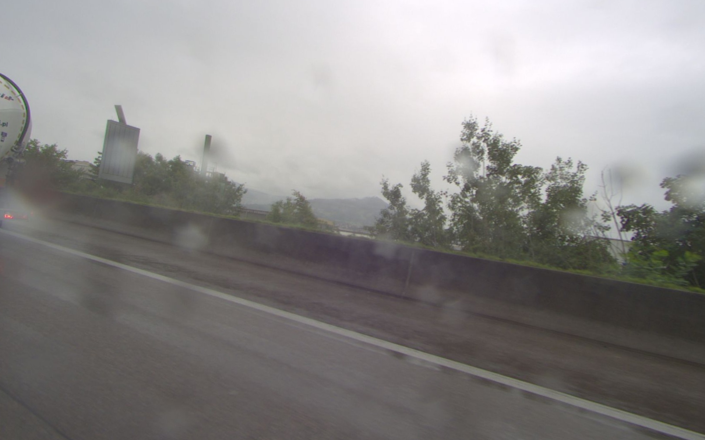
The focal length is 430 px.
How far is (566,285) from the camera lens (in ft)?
26.8

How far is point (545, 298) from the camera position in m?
8.29

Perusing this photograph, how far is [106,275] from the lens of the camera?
7685 mm

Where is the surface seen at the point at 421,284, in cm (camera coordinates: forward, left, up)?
(969, -157, -139)

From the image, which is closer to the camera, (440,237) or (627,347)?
(627,347)

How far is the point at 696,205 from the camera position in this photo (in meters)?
13.9

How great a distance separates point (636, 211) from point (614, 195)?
2.64m

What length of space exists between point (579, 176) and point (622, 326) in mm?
9531

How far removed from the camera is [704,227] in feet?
49.0

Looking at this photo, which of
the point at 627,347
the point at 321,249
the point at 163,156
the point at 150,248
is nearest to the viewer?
the point at 627,347

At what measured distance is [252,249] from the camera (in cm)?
1262

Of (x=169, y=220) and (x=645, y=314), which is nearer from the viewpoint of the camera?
(x=645, y=314)

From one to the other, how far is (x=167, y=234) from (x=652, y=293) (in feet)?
44.9

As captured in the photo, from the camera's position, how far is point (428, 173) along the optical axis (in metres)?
17.4

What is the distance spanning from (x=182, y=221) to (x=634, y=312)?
12.8 metres

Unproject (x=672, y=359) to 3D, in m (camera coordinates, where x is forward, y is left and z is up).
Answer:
(6.93, -5.27, -2.21)

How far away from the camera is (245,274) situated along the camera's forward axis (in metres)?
10.3

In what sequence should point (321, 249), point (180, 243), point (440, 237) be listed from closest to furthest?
point (321, 249), point (180, 243), point (440, 237)

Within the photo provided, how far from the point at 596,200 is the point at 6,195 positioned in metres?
17.3

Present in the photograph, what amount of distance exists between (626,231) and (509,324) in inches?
450

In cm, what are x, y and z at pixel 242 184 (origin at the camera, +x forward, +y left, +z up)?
(2454, 618, 194)

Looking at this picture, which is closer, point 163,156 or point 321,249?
point 321,249

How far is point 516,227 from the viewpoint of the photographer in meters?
18.3
